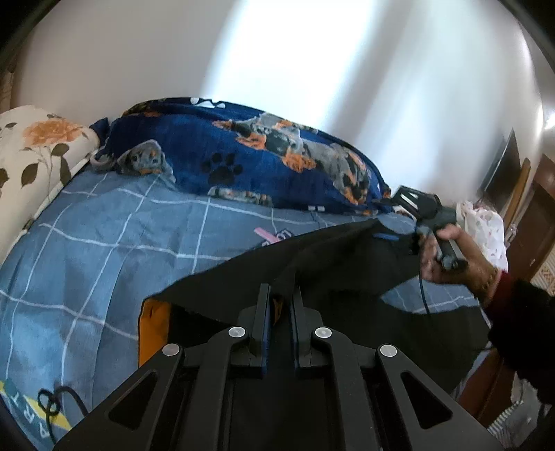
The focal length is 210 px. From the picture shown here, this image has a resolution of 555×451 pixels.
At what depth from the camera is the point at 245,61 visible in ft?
1.333

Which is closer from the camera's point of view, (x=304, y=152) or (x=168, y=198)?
(x=168, y=198)

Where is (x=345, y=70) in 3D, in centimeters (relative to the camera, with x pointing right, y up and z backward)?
(19.9, 48.1, -46.6)

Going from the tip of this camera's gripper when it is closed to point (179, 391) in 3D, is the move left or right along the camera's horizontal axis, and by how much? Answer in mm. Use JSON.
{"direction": "left", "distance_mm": 33}

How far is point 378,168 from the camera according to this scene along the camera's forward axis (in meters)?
0.729

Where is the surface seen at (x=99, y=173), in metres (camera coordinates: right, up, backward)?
(-0.390, 0.134, -0.329)

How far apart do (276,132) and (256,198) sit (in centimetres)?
17.7

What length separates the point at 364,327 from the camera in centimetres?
25.7

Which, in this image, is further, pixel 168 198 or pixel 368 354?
pixel 168 198

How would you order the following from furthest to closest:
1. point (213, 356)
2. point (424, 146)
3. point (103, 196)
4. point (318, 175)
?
point (424, 146) → point (318, 175) → point (103, 196) → point (213, 356)

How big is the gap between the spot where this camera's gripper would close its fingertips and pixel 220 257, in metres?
0.185

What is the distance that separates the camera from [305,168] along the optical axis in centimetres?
44.8

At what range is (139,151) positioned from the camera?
335 millimetres

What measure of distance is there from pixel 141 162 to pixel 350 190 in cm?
49.2

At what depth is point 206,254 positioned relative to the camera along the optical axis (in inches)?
11.48

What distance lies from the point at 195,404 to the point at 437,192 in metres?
1.270

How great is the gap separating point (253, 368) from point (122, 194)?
385mm

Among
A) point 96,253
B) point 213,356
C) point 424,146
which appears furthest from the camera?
point 424,146

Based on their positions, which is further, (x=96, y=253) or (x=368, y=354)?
(x=96, y=253)

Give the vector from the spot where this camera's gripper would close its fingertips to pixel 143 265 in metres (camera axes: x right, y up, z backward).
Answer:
(-0.168, -0.004, -0.097)

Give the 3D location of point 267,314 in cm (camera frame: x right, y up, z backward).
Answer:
(-0.4, -3.6, -9.1)

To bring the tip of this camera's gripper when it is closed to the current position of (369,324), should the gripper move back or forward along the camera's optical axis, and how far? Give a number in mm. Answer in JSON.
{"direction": "forward", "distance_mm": 135}

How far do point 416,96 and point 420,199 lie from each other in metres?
0.551

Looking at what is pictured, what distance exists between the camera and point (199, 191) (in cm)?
39.1

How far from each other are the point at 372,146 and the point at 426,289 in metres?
0.511

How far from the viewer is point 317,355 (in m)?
0.068

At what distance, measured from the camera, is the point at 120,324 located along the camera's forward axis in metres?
0.160
